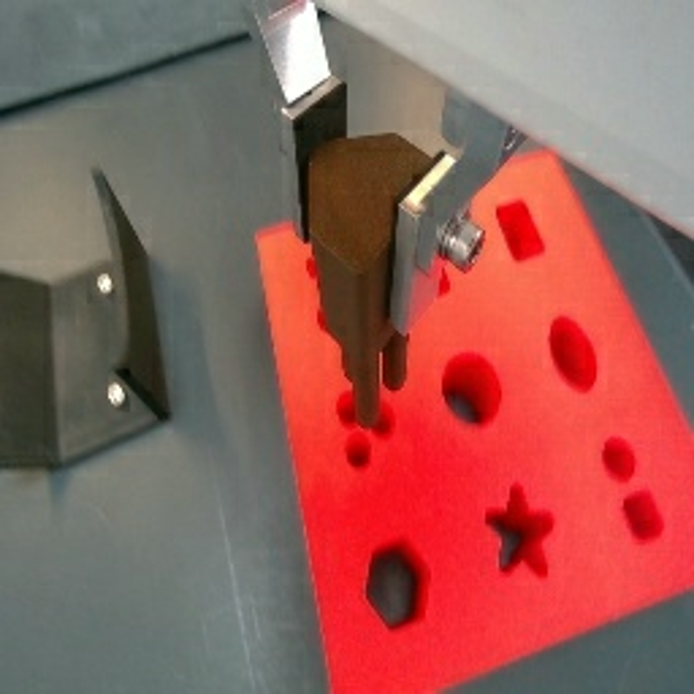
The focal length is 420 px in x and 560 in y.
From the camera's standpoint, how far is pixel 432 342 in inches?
10.49

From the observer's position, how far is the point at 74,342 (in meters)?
0.32

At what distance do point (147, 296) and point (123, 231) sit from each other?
0.04m

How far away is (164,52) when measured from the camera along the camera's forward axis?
427 mm

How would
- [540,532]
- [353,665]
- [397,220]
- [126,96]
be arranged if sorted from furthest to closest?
1. [126,96]
2. [540,532]
3. [353,665]
4. [397,220]

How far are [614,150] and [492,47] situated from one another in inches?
0.88

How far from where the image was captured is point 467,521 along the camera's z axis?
230 millimetres

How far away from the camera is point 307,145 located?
13.1cm

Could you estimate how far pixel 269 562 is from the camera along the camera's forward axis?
27.3 centimetres

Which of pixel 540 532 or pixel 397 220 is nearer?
pixel 397 220

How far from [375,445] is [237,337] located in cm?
13.7

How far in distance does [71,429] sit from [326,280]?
257 mm

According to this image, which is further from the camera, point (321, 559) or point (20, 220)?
point (20, 220)

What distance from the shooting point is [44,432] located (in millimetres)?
290

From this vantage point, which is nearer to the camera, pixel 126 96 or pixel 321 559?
pixel 321 559

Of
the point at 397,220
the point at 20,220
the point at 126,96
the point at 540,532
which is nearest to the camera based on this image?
the point at 397,220

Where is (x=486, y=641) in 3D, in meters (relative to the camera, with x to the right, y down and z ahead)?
(0.074, 0.111, 0.211)

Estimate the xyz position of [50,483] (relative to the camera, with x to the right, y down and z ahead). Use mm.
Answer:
(-201, 72, 292)

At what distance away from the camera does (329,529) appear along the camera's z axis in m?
0.23

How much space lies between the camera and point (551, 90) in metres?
0.06

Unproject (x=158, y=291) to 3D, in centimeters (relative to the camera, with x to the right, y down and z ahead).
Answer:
(-14.6, -3.4, 34.1)

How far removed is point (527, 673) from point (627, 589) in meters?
0.07

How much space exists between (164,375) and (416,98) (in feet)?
0.97
